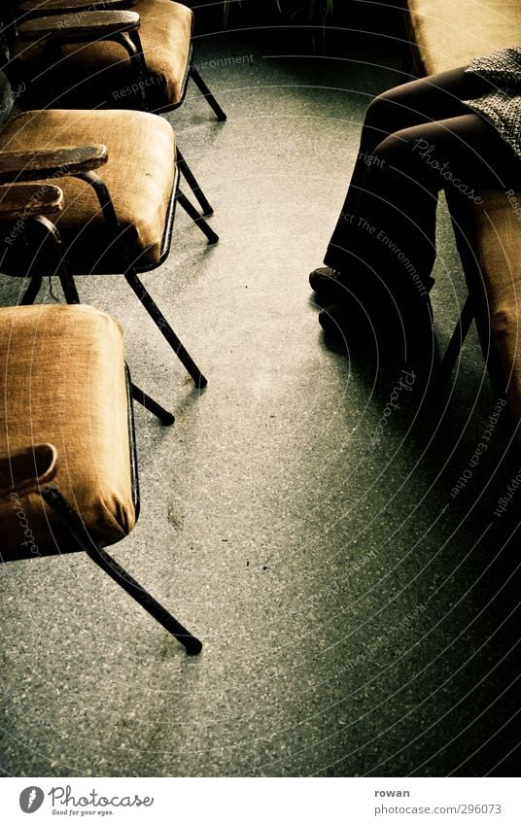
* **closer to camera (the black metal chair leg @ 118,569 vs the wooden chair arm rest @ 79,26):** The black metal chair leg
